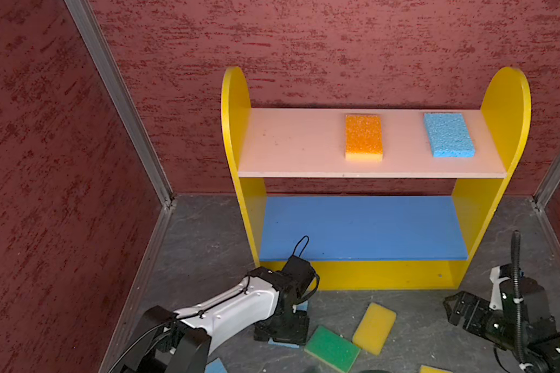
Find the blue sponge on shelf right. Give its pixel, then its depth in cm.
(449, 137), 75.2 cm
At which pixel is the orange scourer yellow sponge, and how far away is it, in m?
(364, 134), 0.746 m
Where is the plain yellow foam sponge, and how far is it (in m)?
(372, 332), 0.942 m
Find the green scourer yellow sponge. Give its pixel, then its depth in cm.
(335, 351), 90.3 cm
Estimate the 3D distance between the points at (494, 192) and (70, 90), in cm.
90.0
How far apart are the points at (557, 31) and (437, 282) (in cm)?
64.2
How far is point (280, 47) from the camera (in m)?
0.90
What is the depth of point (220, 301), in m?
0.56
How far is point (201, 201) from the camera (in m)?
1.23
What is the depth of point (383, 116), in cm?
80.5
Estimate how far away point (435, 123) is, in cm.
78.0
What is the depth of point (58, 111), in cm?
79.5
